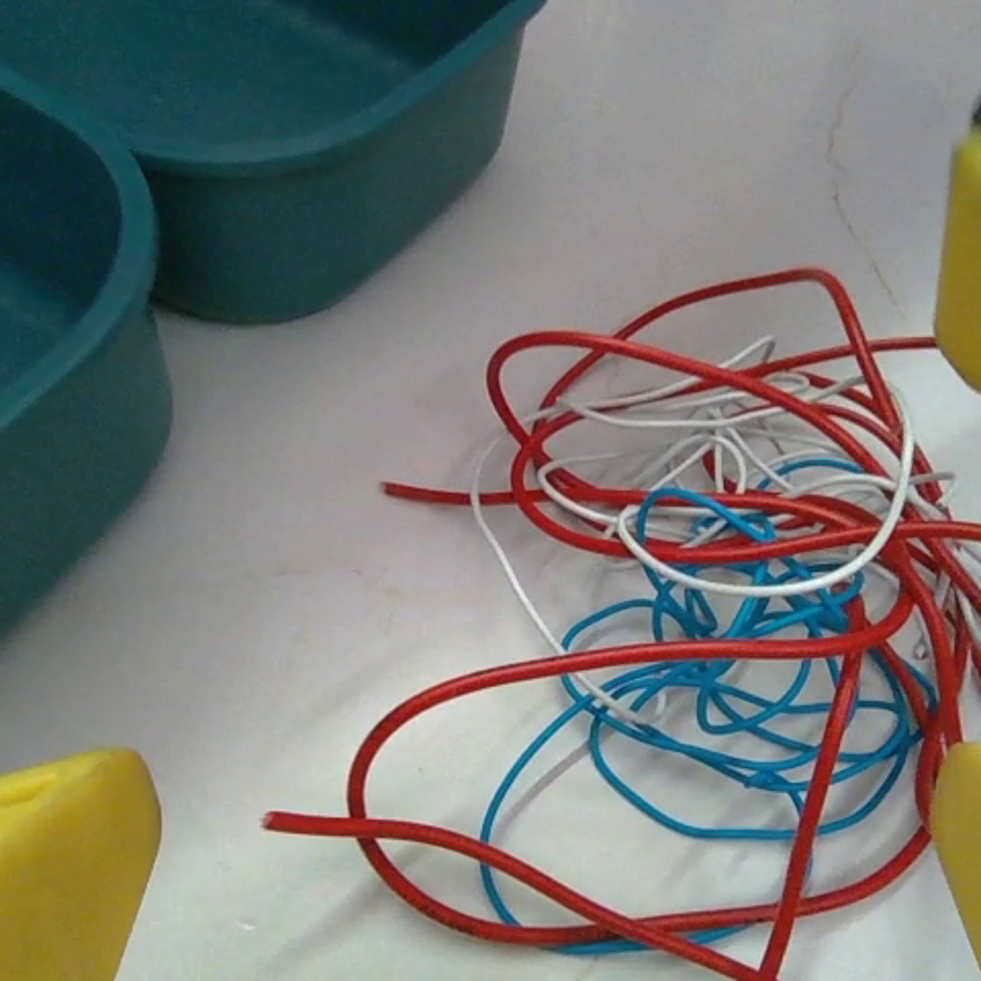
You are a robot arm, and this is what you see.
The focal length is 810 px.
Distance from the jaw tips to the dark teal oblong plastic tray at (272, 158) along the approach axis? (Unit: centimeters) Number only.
11.3
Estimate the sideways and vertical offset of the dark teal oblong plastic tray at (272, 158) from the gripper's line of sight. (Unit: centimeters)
5.7 left, 6.2 up
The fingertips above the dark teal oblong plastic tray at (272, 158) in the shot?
no
